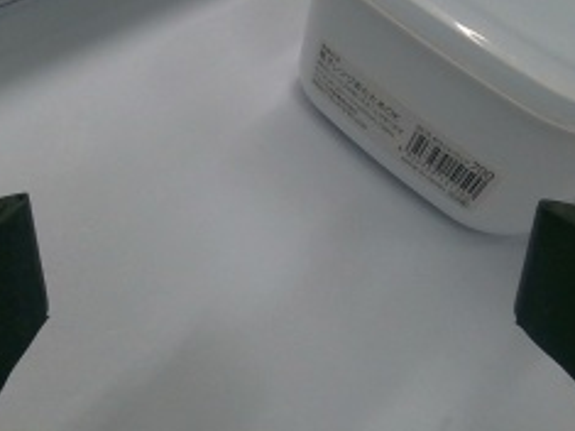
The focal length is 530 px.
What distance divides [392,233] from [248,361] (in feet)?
0.212

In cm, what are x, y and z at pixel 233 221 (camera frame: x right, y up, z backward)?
(-1.7, -0.2, -16.9)

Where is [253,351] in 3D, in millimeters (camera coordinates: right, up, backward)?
(-10, -38, -146)

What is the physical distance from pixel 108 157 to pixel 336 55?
0.266 feet

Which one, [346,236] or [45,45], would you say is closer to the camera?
[346,236]

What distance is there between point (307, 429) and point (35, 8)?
0.188 m

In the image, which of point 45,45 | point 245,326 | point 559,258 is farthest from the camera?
point 45,45

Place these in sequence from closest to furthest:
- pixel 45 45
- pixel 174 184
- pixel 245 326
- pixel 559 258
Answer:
pixel 559 258 → pixel 245 326 → pixel 174 184 → pixel 45 45

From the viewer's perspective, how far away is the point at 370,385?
0.147 meters

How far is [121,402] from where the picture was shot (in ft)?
0.433

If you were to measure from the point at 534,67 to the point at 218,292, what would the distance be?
9.9 centimetres

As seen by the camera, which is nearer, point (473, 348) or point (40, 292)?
point (40, 292)

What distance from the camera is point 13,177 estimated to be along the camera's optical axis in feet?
0.535

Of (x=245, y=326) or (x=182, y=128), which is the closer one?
(x=245, y=326)

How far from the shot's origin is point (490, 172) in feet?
0.521

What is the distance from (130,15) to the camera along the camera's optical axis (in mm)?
214

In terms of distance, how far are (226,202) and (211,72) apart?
0.060 metres

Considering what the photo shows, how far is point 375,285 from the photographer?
165 millimetres

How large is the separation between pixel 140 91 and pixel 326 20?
0.072m

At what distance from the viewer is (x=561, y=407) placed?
153mm

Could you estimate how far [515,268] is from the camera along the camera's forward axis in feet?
0.583

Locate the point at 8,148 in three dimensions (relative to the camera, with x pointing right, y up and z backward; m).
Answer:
(-0.092, 0.022, -0.169)

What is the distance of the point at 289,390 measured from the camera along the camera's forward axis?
0.142 meters
